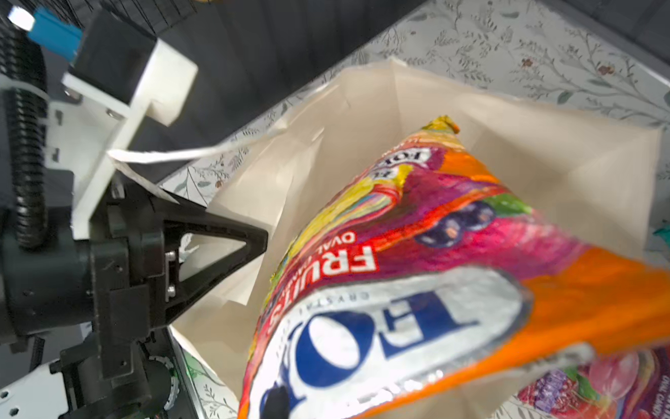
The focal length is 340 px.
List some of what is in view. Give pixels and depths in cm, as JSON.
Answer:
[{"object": "multicolour fruit packet", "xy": [391, 294], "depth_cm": 8.7}, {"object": "purple packet", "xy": [643, 399], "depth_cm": 34.3}]

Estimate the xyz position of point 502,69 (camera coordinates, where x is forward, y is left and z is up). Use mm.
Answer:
(536, -239, 192)

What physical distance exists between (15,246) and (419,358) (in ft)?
0.537

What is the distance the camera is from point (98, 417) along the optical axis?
27.7 cm

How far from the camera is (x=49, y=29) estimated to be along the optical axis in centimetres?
12.3

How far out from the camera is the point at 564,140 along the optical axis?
170mm

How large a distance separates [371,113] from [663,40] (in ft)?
1.777

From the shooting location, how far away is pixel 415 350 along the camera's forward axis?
0.248 feet

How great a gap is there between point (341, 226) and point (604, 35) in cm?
61.2

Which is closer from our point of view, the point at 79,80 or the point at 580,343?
the point at 580,343

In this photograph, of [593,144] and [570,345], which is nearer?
[570,345]

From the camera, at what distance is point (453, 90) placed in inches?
7.28

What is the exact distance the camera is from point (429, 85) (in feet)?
0.619

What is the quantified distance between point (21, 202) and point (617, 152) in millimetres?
240

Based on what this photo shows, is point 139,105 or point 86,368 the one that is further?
point 86,368

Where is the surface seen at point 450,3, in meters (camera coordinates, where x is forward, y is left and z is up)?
(0.597, -0.185, 0.320)

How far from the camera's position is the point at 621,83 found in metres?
0.507

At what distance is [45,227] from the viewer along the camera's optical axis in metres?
0.137
